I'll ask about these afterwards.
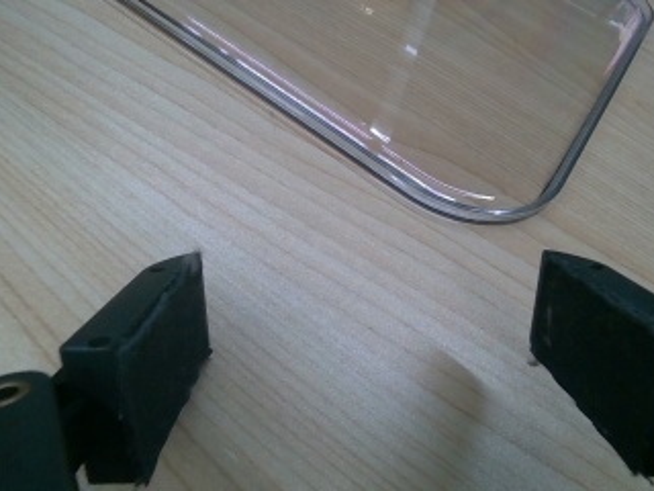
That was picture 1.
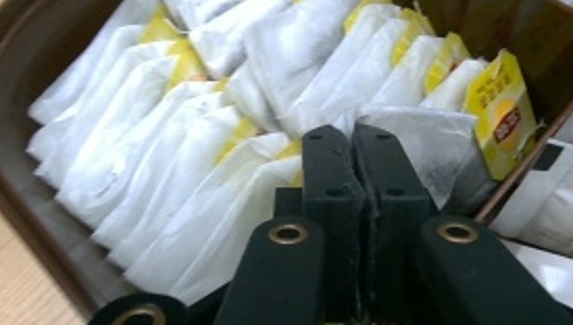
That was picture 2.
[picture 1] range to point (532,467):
10.6 centimeters
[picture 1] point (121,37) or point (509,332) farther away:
Point (121,37)
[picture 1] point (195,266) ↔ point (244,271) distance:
3.4 centimeters
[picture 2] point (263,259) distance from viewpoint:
7.0 centimeters
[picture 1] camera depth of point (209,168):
13.4 centimeters
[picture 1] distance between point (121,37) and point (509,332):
16.2 centimeters
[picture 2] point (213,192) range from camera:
12.7 centimeters
